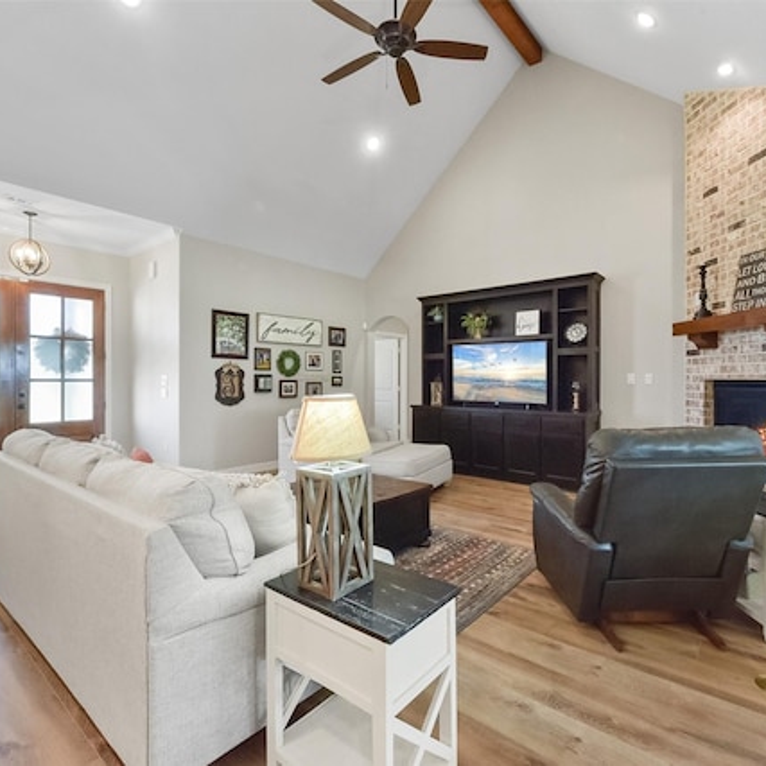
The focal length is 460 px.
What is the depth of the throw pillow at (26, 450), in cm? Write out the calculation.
Opposite edges: (1, 450), (56, 437)
Real size ≈ 29.8 cm
Apparent size = √((56 − 1)² + (450 − 437)²) = 57 px
Depth = focal length × real size ÷ apparent size = 460 × 29.8 ÷ 57 = 240.5 cm
